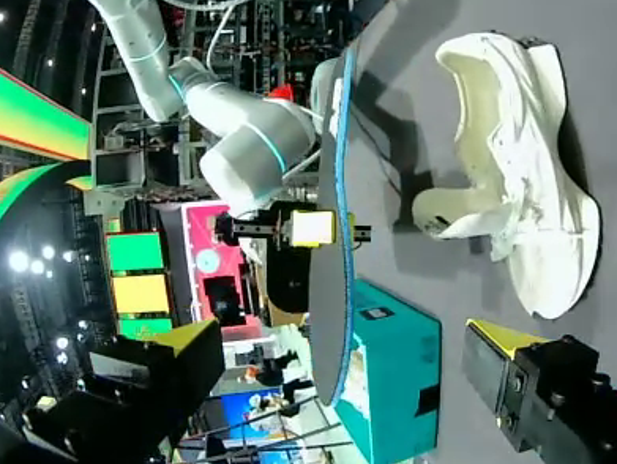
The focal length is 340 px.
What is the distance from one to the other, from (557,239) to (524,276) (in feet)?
0.184

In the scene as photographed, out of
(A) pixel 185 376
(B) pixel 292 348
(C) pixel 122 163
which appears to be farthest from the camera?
(B) pixel 292 348

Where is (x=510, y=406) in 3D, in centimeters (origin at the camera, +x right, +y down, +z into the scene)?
(5.1, 4.8, 6.8)

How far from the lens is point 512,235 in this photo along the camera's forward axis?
248 millimetres

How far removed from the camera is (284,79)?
2.398m

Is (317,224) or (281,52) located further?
(281,52)

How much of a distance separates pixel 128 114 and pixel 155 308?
5.644 m

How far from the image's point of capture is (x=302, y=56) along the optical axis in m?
2.451

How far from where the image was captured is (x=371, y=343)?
19.21 inches

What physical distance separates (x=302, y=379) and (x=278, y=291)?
18.065 ft

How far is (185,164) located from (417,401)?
220.4 centimetres

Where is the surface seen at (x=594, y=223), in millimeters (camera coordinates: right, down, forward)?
(253, -2, 219)

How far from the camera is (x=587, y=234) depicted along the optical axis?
219 mm

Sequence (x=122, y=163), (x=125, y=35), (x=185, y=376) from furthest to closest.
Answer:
(x=122, y=163)
(x=125, y=35)
(x=185, y=376)

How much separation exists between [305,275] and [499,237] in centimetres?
19.0

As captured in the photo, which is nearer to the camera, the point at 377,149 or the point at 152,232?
the point at 377,149

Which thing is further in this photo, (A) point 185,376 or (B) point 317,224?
(B) point 317,224

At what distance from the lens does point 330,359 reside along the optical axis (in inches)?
8.23

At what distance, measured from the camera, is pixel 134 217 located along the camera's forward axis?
6.376m

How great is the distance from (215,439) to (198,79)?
2660 mm

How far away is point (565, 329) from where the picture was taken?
0.267 m

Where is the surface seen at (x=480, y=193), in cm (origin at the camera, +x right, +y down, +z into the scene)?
(15.3, -3.3, 27.0)

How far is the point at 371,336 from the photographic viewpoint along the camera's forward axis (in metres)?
0.502
